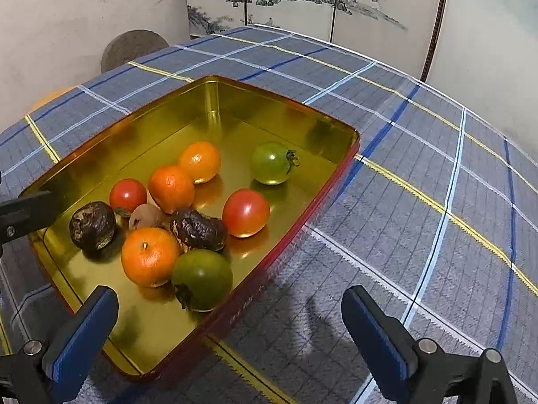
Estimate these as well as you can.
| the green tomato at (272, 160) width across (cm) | 4 |
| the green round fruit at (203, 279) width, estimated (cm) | 4 |
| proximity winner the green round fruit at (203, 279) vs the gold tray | green round fruit |
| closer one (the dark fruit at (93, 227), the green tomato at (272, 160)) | dark fruit |
